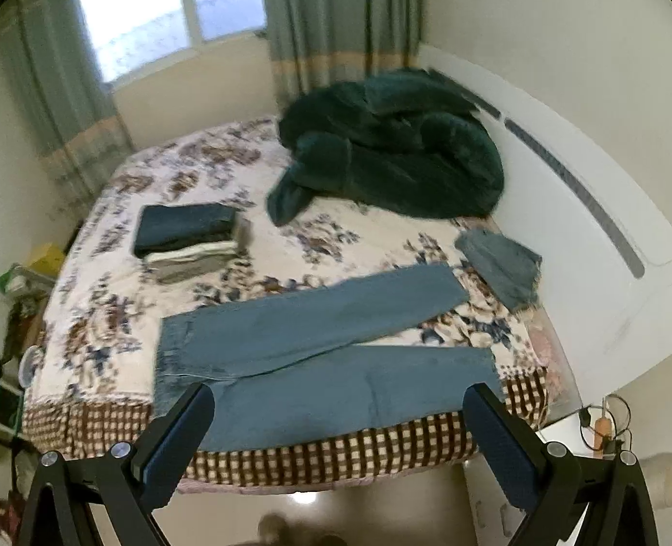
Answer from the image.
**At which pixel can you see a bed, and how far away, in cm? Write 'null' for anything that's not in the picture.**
[293, 450], 54.1 cm

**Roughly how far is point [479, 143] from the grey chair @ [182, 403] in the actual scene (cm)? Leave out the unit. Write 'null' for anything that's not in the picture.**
null

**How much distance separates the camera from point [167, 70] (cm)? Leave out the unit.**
133.4

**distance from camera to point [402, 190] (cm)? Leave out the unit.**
92.8

